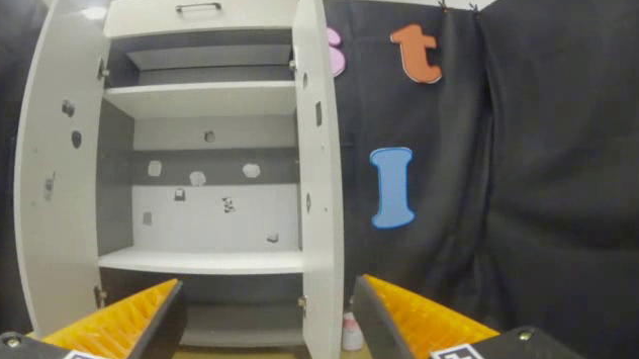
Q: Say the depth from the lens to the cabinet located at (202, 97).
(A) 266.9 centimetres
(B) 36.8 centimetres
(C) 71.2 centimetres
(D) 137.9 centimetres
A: C
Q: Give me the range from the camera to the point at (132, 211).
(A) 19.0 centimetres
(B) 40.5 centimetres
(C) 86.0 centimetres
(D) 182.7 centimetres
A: C
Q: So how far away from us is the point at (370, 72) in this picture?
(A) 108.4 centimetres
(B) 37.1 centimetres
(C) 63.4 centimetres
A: A
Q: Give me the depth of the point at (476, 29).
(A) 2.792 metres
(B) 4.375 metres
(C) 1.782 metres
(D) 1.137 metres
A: D
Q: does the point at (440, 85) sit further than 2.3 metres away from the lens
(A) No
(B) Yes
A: A
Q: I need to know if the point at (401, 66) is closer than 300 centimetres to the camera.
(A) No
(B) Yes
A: B
